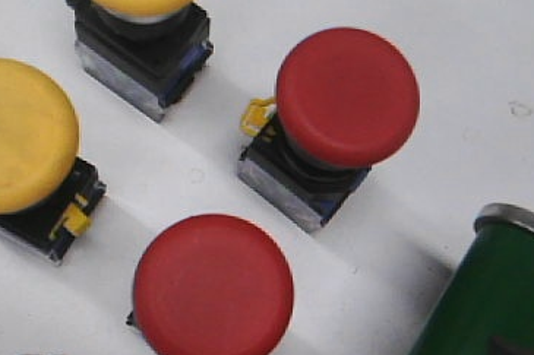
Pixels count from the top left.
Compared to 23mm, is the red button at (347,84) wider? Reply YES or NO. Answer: YES
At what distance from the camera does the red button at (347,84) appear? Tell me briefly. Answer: Somewhere near 186mm.
